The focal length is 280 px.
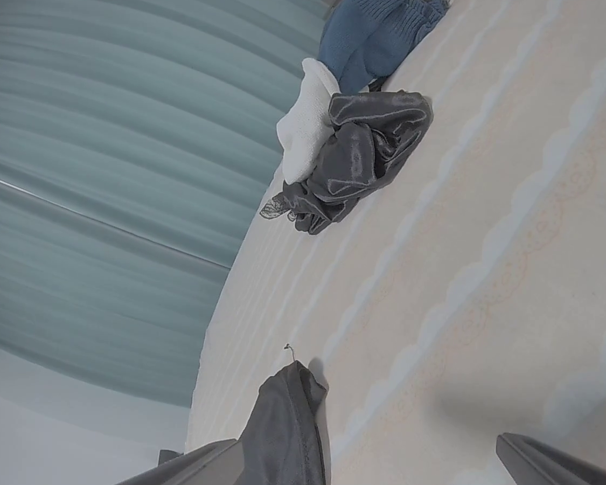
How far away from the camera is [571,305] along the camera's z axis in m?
0.071

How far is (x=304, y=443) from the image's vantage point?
179mm

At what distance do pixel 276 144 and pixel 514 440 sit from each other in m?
1.684

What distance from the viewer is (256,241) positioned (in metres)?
0.914

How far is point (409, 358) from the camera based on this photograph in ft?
0.452

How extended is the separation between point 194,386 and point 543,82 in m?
2.775

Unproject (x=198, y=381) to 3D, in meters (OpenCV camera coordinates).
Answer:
(-0.514, 0.621, 1.193)

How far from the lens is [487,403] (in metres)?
0.084

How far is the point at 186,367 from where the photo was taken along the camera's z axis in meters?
2.168

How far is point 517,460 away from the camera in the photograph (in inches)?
1.99

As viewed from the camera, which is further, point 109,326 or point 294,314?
point 109,326

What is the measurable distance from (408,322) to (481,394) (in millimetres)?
66

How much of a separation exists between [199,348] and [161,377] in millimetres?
517

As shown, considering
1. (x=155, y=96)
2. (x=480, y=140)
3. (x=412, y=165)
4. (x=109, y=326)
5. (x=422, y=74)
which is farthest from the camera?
(x=109, y=326)

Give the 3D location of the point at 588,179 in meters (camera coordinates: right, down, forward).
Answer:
(0.117, -0.035, 0.082)

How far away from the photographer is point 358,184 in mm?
263

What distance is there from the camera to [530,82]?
0.134 metres

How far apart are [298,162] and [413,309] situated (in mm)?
273

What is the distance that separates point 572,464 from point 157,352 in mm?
2514

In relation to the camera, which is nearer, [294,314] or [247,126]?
[294,314]

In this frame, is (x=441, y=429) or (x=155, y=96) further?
(x=155, y=96)

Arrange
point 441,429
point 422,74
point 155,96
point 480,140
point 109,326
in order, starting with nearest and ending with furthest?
point 441,429
point 480,140
point 422,74
point 155,96
point 109,326

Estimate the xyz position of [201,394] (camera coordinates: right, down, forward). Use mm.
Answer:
(-414, 556, 961)
